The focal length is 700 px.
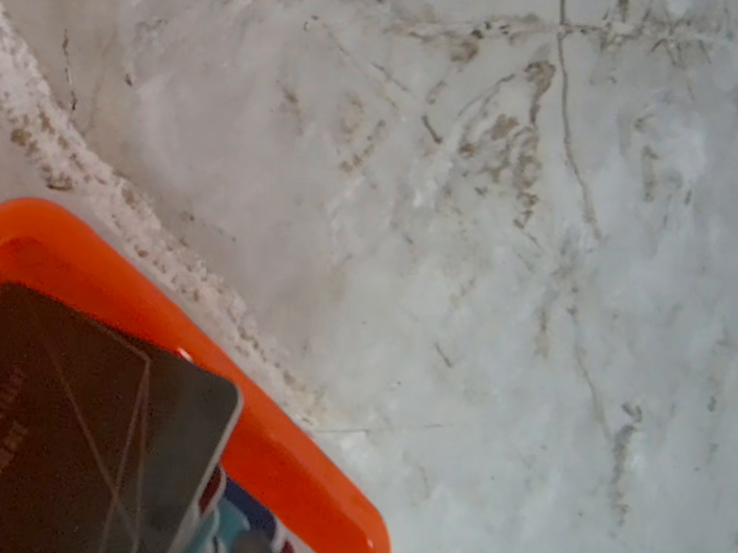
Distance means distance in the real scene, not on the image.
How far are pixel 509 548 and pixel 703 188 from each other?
0.126 m

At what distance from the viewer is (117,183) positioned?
13.9cm

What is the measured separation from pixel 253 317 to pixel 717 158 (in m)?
0.180

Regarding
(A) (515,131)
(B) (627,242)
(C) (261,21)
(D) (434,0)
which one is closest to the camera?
(C) (261,21)

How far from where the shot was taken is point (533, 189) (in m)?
0.223

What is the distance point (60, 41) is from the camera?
0.127 meters

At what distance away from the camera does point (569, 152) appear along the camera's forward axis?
23.2cm

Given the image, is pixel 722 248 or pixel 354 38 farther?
pixel 722 248

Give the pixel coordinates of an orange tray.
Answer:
[45,238]

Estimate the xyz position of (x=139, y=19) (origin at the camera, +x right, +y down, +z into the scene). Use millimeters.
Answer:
(-46, -50, 138)

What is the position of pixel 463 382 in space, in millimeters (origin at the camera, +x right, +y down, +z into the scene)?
(21, 25, 212)

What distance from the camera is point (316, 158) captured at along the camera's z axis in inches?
6.81

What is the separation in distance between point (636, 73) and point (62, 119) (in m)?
0.183

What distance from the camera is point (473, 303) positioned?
212 millimetres

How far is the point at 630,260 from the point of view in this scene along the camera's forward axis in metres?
0.254

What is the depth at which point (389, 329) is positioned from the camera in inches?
7.61

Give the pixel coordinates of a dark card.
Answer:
(45, 421)

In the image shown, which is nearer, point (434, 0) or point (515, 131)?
point (434, 0)

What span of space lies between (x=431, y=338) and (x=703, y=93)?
13.1 centimetres
